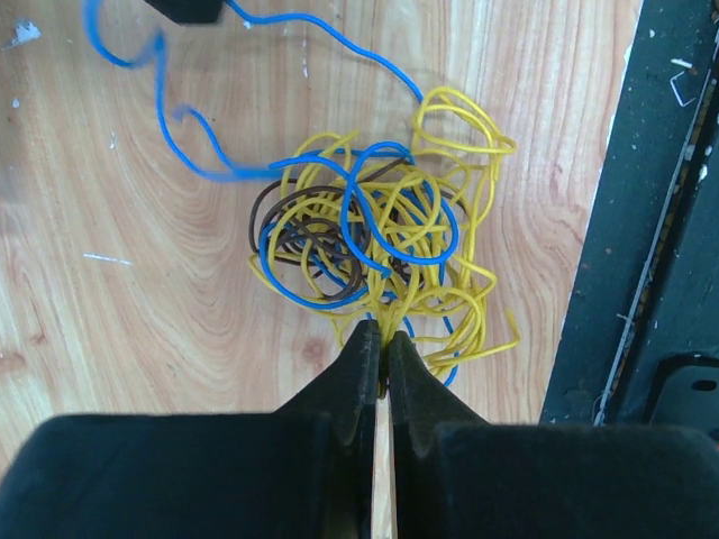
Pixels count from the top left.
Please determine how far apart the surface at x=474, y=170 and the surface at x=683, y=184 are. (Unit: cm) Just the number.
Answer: 9.5
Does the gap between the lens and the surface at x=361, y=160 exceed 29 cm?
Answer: Nope
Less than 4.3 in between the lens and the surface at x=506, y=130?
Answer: Nope
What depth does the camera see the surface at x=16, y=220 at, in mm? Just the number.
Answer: 226
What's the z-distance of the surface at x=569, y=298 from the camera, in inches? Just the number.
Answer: 8.3
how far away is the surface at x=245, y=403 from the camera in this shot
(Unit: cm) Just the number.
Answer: 25.7
